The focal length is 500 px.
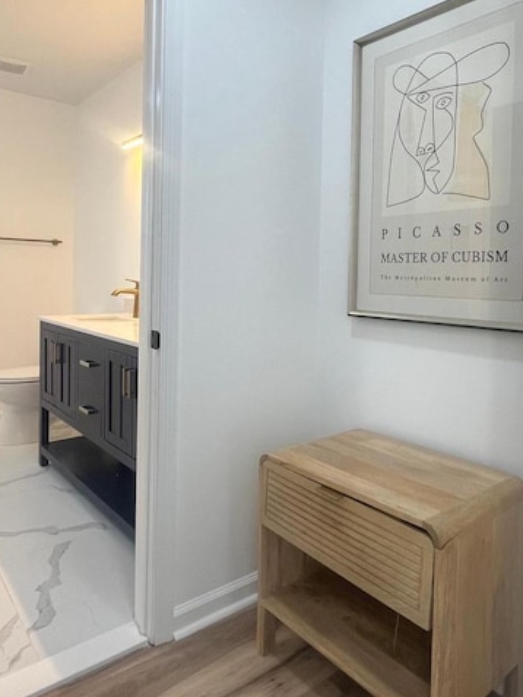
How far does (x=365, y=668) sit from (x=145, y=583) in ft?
2.21

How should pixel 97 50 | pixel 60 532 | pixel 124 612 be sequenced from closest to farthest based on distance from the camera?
pixel 124 612 → pixel 60 532 → pixel 97 50

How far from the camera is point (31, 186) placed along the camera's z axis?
11.9 ft

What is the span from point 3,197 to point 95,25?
1.65m

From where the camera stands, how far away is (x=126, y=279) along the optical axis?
3.24 metres

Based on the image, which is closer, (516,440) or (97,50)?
(516,440)

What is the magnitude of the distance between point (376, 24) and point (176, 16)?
691mm

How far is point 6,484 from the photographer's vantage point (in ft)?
8.69

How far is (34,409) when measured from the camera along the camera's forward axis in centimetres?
326

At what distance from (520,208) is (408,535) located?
87 cm

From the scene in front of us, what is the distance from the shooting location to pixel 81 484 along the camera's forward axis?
246cm

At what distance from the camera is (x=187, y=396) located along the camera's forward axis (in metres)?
1.57

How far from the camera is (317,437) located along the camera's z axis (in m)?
1.95

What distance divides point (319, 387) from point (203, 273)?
0.67 meters

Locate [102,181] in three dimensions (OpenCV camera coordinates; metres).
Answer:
(-1.16, -1.22, 3.44)

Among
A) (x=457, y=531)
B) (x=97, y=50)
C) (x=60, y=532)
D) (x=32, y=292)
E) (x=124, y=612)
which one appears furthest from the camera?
(x=32, y=292)

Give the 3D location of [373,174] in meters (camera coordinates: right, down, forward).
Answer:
(0.37, -0.59, 1.63)

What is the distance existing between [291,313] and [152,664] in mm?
1156

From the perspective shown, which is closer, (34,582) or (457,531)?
(457,531)

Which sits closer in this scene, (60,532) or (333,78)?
(333,78)

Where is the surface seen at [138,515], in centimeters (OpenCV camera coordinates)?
(-39, 51, 160)

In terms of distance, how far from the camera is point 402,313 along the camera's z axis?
1.60 meters

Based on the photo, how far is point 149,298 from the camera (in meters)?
1.49
